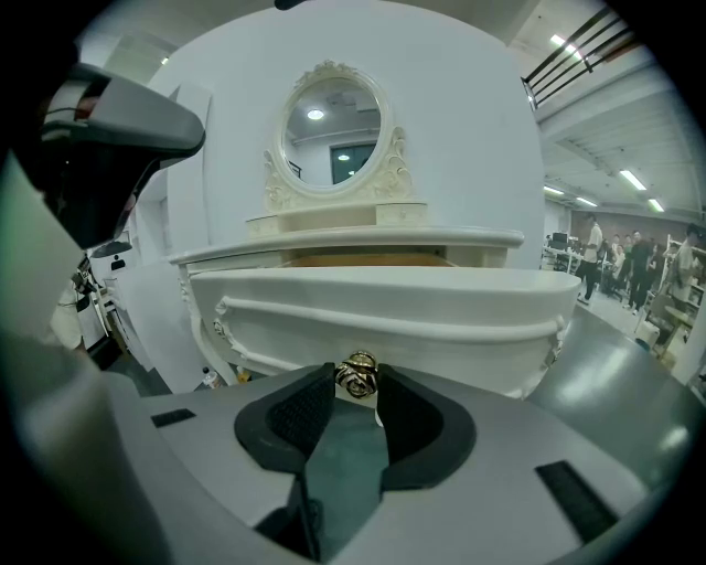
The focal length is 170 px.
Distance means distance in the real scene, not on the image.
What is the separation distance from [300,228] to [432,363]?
0.693 meters

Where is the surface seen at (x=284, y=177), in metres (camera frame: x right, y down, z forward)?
(-0.321, -0.473, 0.631)

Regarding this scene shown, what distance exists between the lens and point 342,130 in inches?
22.84

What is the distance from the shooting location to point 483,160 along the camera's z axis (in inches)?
19.95

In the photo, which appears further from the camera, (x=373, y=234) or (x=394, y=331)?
(x=373, y=234)

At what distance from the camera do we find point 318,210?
1.867ft

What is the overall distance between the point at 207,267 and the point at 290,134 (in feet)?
2.349

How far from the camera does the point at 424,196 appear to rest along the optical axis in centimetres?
60.2

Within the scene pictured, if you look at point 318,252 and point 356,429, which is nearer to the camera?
point 318,252

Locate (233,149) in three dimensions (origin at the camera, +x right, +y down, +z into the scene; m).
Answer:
(-0.681, -0.744, 0.645)

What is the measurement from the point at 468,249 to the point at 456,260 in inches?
1.18

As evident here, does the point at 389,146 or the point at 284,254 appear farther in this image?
the point at 389,146

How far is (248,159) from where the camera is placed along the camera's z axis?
655mm

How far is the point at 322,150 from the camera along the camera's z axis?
62.3cm

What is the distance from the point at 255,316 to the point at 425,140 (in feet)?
2.683

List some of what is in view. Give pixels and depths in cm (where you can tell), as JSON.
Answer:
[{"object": "oval mirror", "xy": [332, 127]}, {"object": "gold rose-shaped knob", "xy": [356, 376], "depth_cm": 9.8}]

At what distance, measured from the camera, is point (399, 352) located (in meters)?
0.103

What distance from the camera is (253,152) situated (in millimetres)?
641
